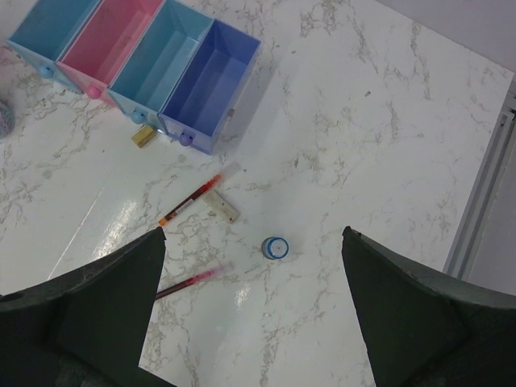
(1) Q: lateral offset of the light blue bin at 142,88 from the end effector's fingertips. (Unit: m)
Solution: left by 0.173 m
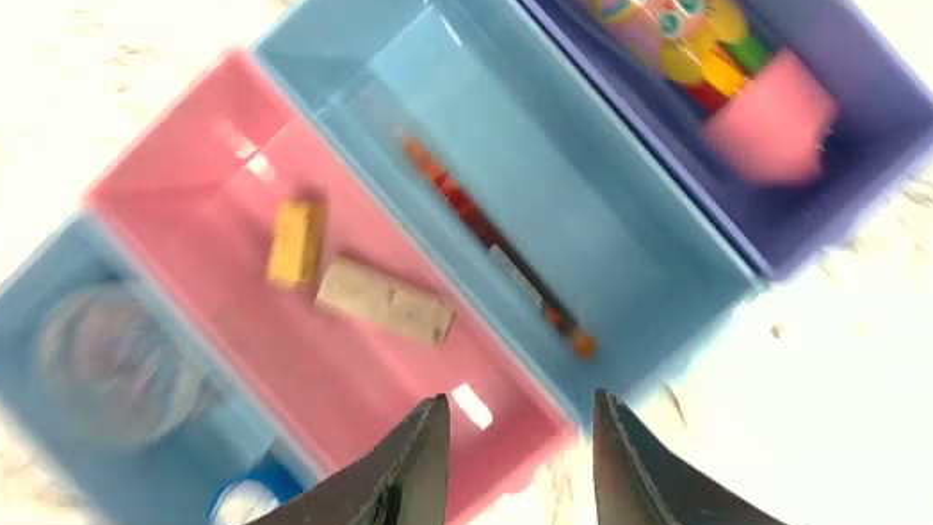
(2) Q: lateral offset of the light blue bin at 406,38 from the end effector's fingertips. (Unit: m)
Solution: left by 0.047 m
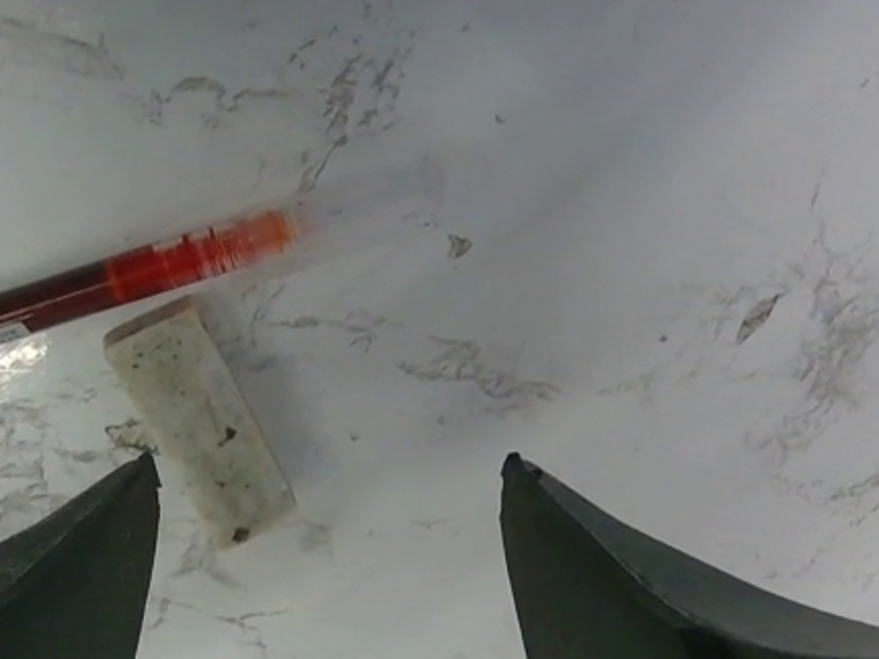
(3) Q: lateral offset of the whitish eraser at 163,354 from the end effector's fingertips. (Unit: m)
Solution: left by 0.033 m
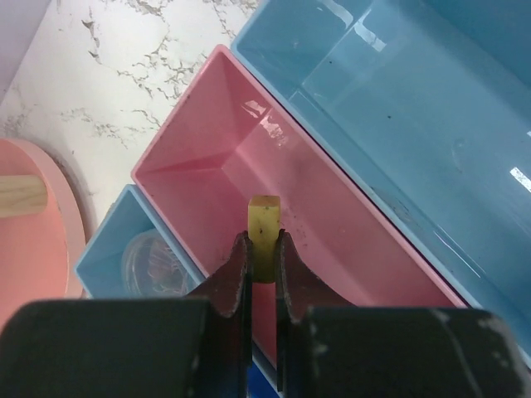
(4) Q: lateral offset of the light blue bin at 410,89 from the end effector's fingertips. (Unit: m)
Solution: right by 0.071 m
